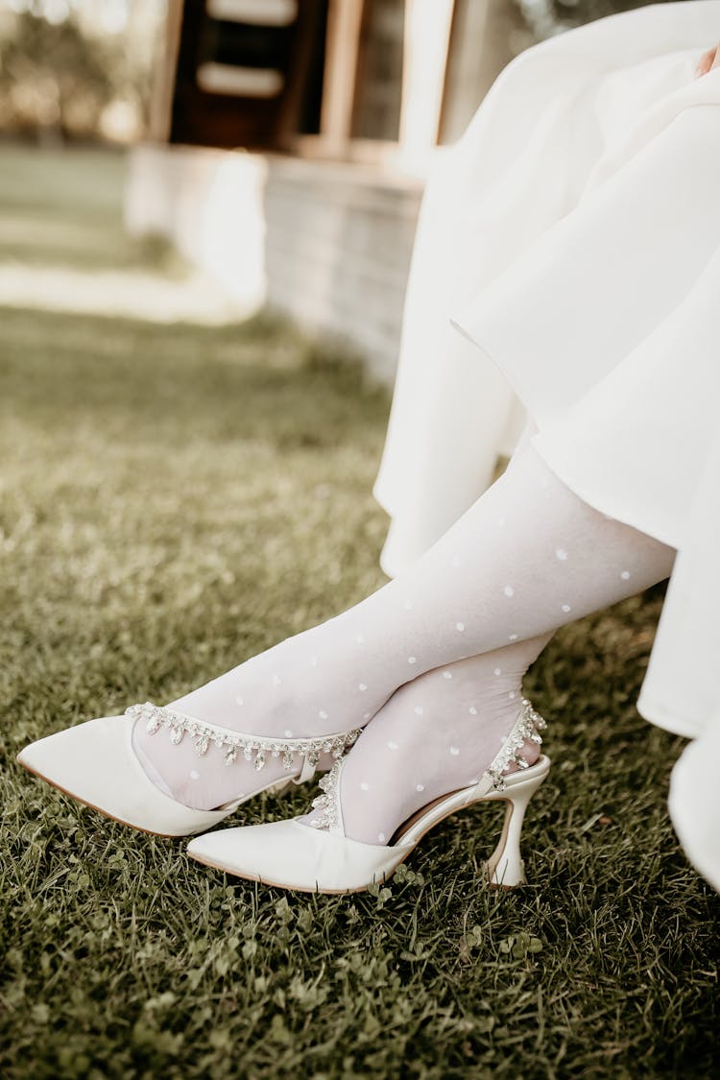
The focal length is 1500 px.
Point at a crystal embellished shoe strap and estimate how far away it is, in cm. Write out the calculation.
Location: (240, 740)
Edge pixels: (125, 714), (341, 755)
Span in the image = √((341 − 125)² + (755 − 714)²) = 220 px
Physical span ≈ 14.6 cm
Distance = focal length × physical span ÷ span in the image = 1500 × 14.6 ÷ 220 = 99.5 cm
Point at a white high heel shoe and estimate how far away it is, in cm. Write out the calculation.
Location: (375, 862)
Edge pixels: (201, 862), (544, 778)
Span in the image = √((544 − 201)² + (862 − 778)²) = 353 px
Physical span ≈ 23.3 cm
Distance = focal length × physical span ÷ span in the image = 1500 × 23.3 ÷ 353 = 99.0 cm
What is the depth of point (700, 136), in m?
0.916
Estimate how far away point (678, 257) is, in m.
0.906
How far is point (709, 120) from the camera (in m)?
0.920
